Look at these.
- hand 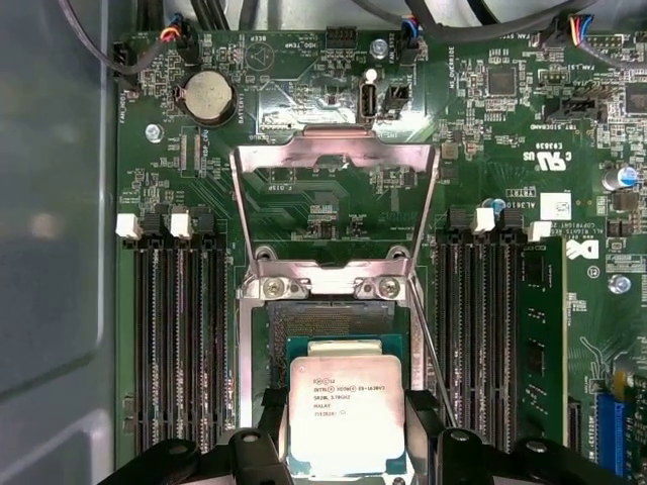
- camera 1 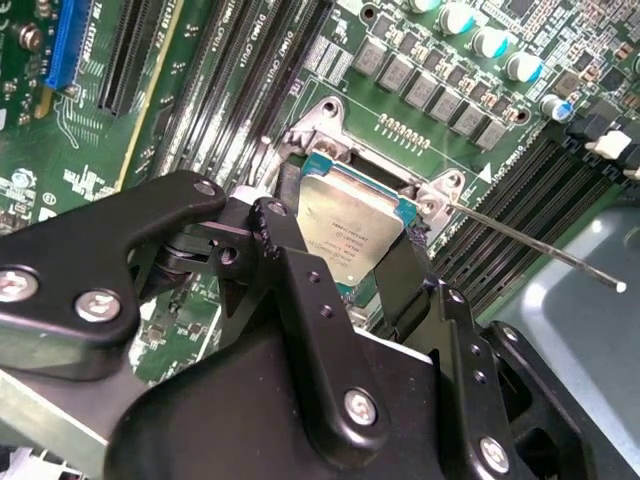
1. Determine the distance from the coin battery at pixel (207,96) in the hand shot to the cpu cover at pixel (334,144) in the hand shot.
It's about 7.5 cm.
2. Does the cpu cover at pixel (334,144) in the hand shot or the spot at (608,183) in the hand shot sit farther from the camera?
The spot at (608,183) in the hand shot is the more distant one.
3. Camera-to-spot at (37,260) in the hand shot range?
Roughly 12.5 cm.
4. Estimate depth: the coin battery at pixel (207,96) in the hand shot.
That's 16.2 cm.
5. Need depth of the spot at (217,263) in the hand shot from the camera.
The camera is 16.4 cm from the spot at (217,263) in the hand shot.
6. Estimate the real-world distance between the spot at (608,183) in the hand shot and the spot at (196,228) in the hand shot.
Close to 17.2 cm.
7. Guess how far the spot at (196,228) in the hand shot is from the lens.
16.1 cm, roughly.
